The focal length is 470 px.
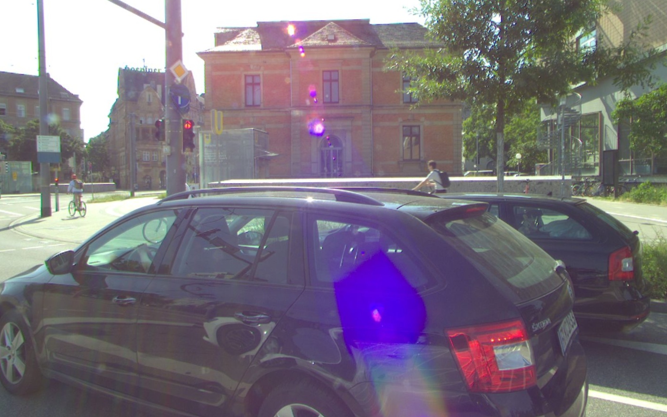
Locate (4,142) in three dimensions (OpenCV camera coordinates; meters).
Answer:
(-54.71, -10.53, 77.79)

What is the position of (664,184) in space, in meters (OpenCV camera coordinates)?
(17.76, -1.21, 24.72)

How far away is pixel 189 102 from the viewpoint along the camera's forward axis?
39.2 ft

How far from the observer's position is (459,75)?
6982 millimetres

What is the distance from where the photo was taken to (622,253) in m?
4.04

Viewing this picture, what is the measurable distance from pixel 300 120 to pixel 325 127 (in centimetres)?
204

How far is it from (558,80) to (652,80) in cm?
114

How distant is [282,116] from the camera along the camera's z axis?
119 feet

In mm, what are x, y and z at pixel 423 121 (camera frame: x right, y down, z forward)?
(6963, -6454, 35569)

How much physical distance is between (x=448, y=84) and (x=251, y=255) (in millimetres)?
4494

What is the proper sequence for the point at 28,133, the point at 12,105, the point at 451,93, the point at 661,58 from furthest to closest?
the point at 12,105 > the point at 28,133 > the point at 451,93 > the point at 661,58

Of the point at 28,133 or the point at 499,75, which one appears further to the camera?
the point at 28,133

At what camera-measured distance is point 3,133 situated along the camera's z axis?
72.4 metres

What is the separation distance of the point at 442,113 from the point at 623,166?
12665mm

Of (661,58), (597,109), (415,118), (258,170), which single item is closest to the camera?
(661,58)

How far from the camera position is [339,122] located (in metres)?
35.1

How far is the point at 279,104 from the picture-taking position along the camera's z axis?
36.1m

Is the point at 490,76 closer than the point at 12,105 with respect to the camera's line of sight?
Yes

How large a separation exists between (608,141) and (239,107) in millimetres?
26277

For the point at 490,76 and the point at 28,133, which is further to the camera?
the point at 28,133

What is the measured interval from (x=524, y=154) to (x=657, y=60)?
122 ft

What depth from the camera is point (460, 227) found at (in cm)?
220

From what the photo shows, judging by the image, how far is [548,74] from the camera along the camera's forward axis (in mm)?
6577
